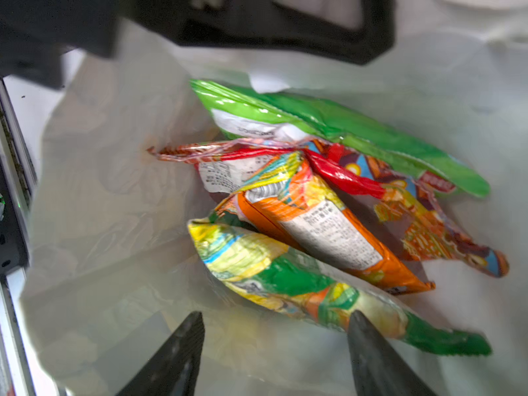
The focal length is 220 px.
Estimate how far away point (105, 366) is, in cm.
10.2
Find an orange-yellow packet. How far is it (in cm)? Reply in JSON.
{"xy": [287, 201], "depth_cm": 14.1}
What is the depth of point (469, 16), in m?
0.07
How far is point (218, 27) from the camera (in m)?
0.07
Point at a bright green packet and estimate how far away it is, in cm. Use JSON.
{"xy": [249, 114], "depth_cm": 12.4}
